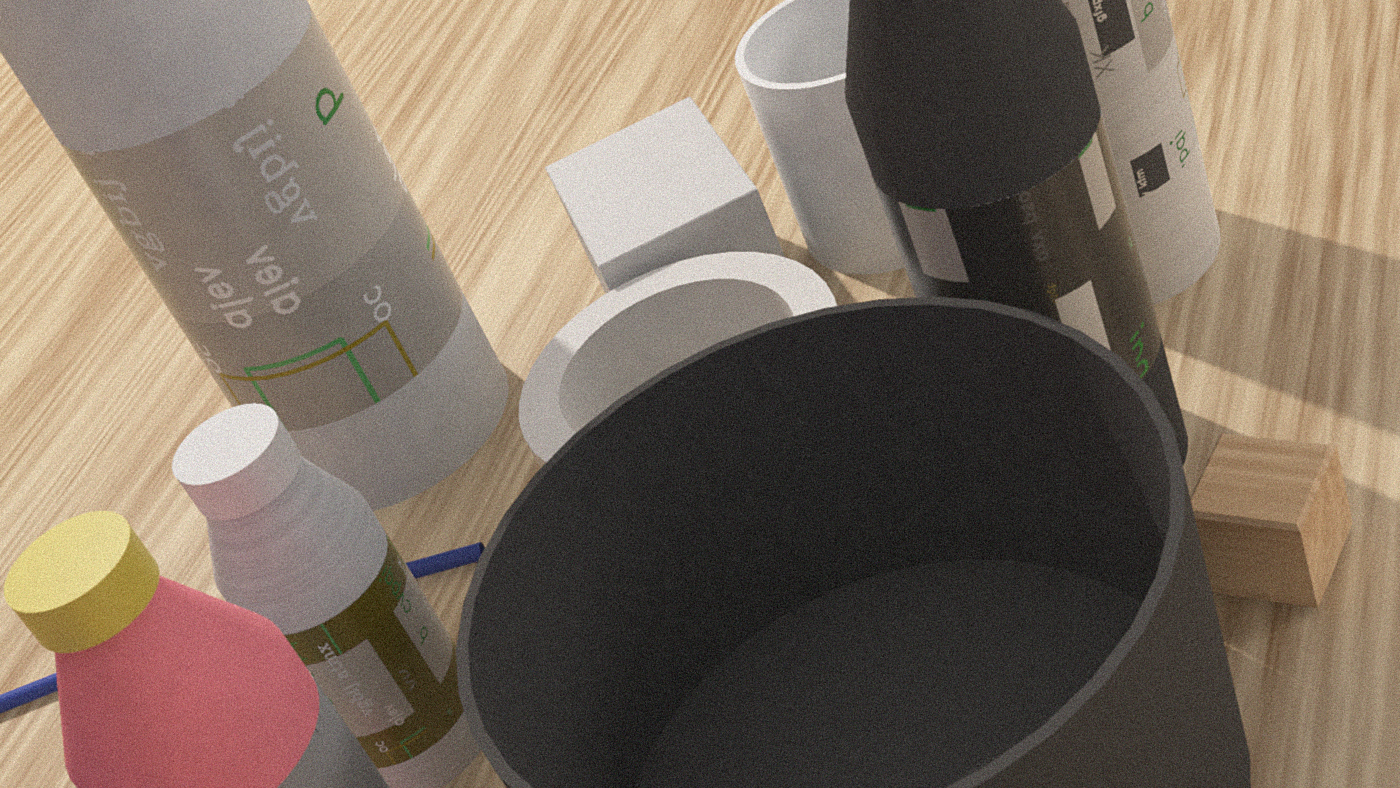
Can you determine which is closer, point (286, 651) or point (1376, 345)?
point (286, 651)

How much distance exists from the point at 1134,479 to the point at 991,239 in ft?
0.225

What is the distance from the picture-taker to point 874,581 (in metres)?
0.561

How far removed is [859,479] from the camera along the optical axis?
0.541 metres

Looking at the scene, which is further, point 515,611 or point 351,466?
point 351,466

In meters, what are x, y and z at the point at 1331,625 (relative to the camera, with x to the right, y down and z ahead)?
(0.159, 0.058, 0.499)

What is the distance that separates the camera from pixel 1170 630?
1.326 ft

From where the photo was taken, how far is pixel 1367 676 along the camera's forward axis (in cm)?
48.4

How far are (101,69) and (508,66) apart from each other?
34.1cm

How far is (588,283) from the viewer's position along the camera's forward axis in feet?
2.415

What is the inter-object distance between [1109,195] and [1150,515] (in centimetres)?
8.2

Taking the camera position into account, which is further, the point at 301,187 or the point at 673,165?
the point at 673,165

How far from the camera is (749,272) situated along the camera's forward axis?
61.8 centimetres

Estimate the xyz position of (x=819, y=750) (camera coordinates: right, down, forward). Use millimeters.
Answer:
(31, 94, 521)

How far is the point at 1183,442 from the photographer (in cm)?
55.9

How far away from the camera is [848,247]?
2.213 ft

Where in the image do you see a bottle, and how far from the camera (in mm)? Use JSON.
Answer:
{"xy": [330, 592], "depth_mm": 519}

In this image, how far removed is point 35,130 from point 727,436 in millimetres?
628
